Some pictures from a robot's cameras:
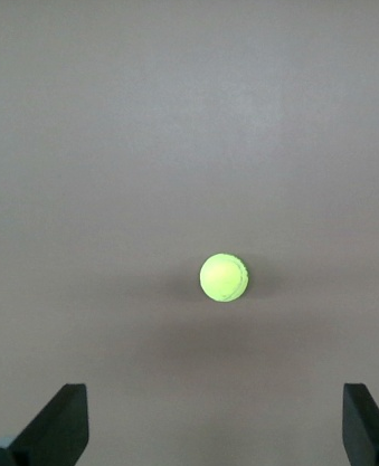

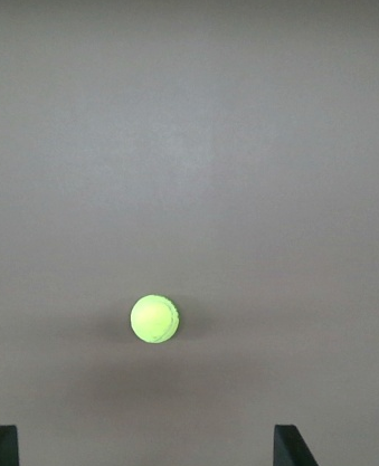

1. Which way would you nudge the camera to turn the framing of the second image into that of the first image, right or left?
Left
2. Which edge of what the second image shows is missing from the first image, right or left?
Right
